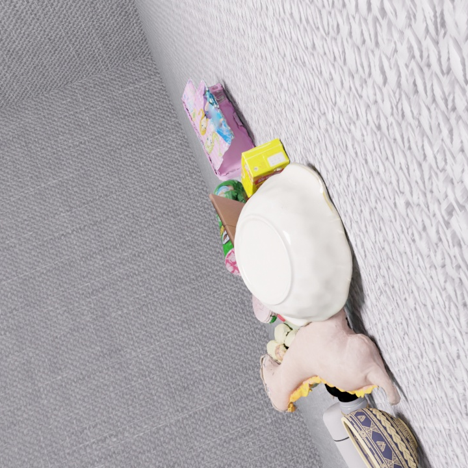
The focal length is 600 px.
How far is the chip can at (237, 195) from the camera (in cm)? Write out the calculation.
Edges: (225, 180), (239, 275)
True size parallel to the image plane ≈ 18.2 cm
Size in pixels = √((239 − 225)² + (275 − 180)²) = 96 px
Depth = focal length × true size / size in pixels = 600 × 18.2 / 96 = 113.8 cm
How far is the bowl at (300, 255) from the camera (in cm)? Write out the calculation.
Edges: (295, 163), (295, 325)
True size parallel to the image plane ≈ 19.5 cm
Size in pixels = 325 − 163 = 162 px
Depth = focal length × true size / size in pixels = 600 × 19.5 / 162 = 72.2 cm
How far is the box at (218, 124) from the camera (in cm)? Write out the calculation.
Edges: (189, 79), (237, 178)
True size parallel to the image plane ≈ 19.7 cm
Size in pixels = √((237 − 189)² + (178 − 79)²) = 110 px
Depth = focal length × true size / size in pixels = 600 × 19.7 / 110 = 107.5 cm
